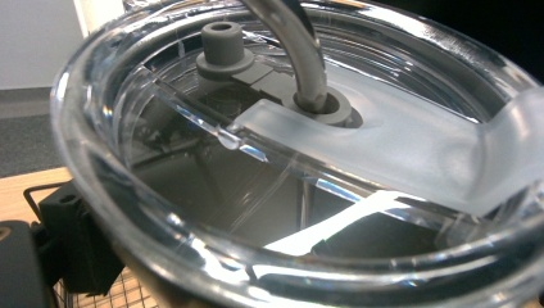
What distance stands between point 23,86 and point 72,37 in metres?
0.351

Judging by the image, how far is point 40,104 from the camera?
136.0cm

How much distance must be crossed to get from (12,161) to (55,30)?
0.649 meters

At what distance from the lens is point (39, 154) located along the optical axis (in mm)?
1132

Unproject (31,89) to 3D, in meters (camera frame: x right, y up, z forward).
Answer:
(-1.238, 0.335, 1.421)

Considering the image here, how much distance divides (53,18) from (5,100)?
1.530ft

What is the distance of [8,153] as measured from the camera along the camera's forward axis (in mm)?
1115

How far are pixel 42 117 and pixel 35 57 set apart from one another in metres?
0.301

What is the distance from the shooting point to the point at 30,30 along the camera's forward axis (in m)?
1.264

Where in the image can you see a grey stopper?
[222, 44]

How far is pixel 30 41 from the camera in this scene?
128.5 centimetres

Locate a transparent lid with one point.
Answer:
(332, 148)

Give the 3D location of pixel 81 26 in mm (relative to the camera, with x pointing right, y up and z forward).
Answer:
(-931, 625, 1348)

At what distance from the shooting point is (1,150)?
3.677ft

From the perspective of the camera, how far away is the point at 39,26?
1.268 metres

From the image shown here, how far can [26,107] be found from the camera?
52.31 inches
